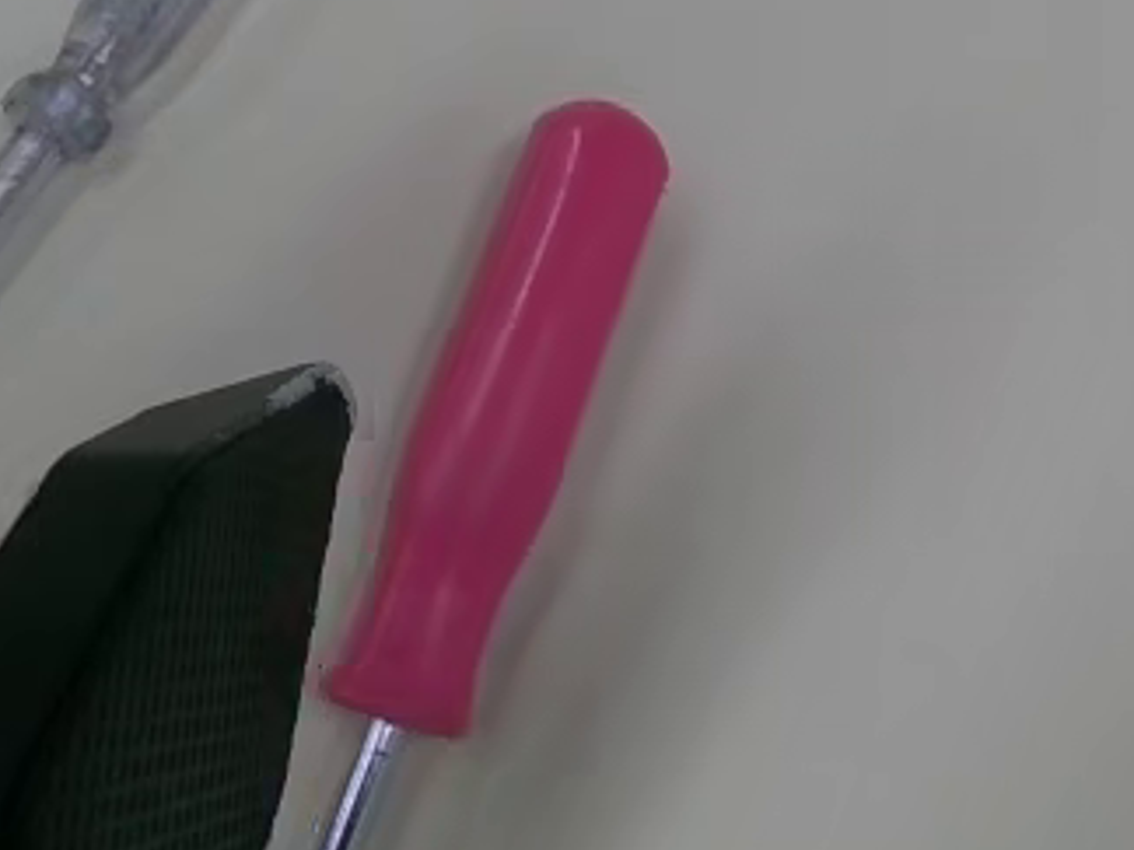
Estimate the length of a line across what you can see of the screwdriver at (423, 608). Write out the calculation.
True size ≈ 1.6 cm
Endpoints: (371, 590), (489, 632)
Apparent size = √((489 - 371)² + (632 - 590)²) = 125 px
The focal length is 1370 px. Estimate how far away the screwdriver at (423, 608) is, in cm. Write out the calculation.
Distance = focal length · true size / apparent size = 1370 · 1.6 / 125 = 17.5 cm
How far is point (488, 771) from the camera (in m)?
0.178
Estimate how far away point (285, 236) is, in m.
0.188
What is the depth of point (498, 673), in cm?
18.2
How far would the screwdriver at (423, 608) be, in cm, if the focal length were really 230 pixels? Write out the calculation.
Distance = focal length · true size / apparent size = 230 · 1.6 / 125 = 2.9 cm
